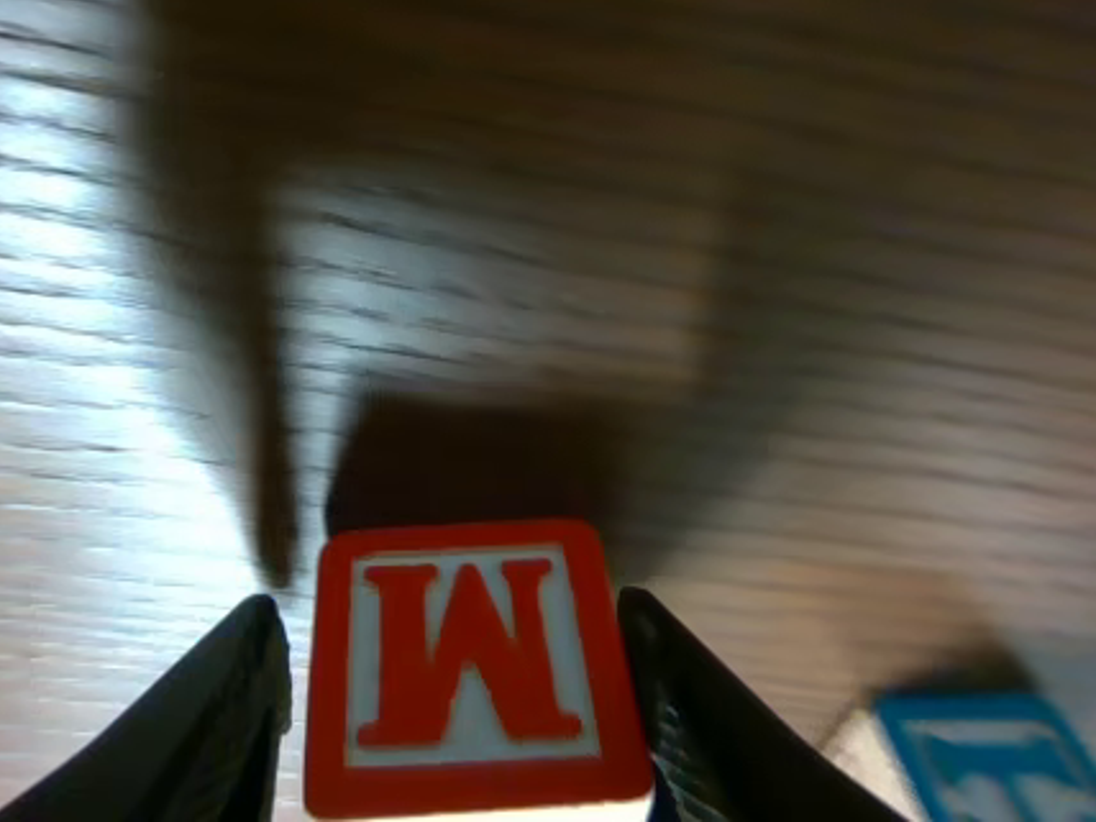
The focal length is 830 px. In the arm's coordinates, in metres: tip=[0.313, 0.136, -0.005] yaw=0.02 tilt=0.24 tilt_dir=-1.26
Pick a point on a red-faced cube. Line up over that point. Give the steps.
Red-faced cube: at (472, 692)
Spot straight below the gripper: (426, 600)
Offset right in the image ≈ 0.002 m
Offset up in the image ≈ 0.017 m (measured in the arm's xy plane; from this camera angle, the point appears below the landing spot)
Image right, in the arm's axes = (cos(yaw), sin(yaw)) = (cos(0.02), sin(0.02)) = (1.000, 0.020)
Image up, in the arm's axes = (-sin(yaw), cos(yaw)) = (-0.020, 1.000)
Move = offset right · image right + offset up · image up = 0.002 · (1.000, 0.020) + 0.017 · (-0.020, 1.000) = (0.002, 0.017) m
Goal = tip + move = (0.313, 0.136) + (0.002, 0.017) = (0.315, 0.153) m
Length of the move = √(0.002² + 0.017²) = 0.017 m
Lined up to begin with (within 0.02 m)? 0.017 < 0.02, so yes
